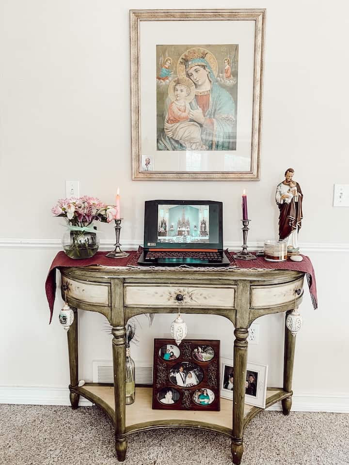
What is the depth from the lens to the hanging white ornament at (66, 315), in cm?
167.6
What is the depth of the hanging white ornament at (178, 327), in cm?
151.7
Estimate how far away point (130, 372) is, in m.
1.829
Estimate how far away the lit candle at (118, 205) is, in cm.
170.3
